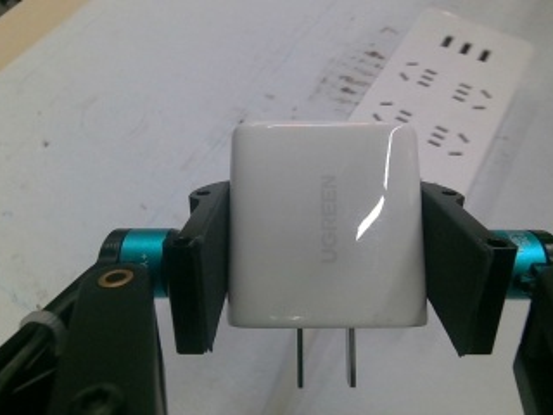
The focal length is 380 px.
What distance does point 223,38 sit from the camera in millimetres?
327

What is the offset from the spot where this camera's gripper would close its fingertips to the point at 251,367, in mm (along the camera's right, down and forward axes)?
(-27, 79, 89)

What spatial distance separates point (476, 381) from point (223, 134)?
8.71 inches

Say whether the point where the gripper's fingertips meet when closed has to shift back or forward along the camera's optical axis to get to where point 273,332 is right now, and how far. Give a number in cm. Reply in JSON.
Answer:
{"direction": "forward", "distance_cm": 9.6}

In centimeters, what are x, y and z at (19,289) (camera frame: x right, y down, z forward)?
(-15.3, 4.9, 22.7)

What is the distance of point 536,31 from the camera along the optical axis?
0.318 m

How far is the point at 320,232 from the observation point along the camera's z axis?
94mm

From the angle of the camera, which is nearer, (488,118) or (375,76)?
(488,118)

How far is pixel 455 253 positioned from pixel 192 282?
58 mm

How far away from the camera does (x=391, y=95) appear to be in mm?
272

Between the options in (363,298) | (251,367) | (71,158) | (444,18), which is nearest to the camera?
(363,298)

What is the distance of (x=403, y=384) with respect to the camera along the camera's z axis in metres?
0.195

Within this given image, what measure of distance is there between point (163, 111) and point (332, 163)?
0.741 ft

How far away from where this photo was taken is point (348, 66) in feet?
1.010

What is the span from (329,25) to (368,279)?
30.2 cm

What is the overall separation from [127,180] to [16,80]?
14.5 cm

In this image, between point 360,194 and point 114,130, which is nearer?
point 360,194

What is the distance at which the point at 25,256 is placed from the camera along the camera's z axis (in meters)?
0.236

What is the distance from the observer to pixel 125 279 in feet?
0.240

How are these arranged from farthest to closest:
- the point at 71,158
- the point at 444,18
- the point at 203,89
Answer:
the point at 444,18, the point at 203,89, the point at 71,158

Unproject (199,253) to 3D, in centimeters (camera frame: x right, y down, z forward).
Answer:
(-1.6, 1.0, 7.9)

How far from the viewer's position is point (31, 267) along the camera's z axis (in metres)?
0.233

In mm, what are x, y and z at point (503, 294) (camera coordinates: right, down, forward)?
(47, 18, 75)

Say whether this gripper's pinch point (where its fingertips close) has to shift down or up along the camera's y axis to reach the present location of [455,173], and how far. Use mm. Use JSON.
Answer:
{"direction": "up", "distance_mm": 29}

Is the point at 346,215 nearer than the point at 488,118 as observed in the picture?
Yes

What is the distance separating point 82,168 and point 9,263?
75 mm

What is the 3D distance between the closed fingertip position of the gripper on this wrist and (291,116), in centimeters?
18.8
